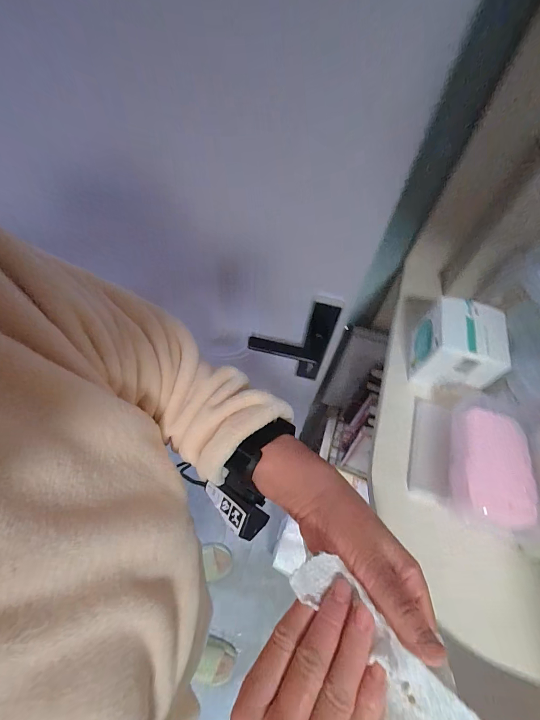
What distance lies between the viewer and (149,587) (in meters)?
0.26

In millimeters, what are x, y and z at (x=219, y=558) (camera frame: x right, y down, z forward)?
(-189, 734, 1217)

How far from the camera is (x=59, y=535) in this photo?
178 millimetres

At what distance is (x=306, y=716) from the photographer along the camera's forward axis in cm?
18.0

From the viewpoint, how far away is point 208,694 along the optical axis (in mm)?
1026

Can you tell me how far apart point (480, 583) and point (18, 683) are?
14.26 inches

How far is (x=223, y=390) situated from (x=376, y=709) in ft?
0.79

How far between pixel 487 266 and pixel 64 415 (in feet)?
1.65

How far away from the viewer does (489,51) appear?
0.32 metres

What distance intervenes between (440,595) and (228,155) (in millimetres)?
442

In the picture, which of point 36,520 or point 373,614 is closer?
point 36,520

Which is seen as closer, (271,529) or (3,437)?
(3,437)

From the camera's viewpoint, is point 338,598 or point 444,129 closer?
point 338,598

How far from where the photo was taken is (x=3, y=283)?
0.17m

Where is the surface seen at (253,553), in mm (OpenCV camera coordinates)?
(-63, 713, 1215)

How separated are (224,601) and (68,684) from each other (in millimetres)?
1174

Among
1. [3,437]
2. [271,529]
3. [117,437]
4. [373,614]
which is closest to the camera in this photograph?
[3,437]

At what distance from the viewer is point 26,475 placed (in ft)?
0.57

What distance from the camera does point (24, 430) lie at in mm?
175

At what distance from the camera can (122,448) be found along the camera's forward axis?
243mm

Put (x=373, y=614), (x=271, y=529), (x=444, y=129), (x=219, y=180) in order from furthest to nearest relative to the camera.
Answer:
(x=271, y=529), (x=444, y=129), (x=219, y=180), (x=373, y=614)

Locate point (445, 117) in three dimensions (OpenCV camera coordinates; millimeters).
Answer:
(194, -269, 373)

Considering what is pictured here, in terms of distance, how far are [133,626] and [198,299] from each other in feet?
1.37
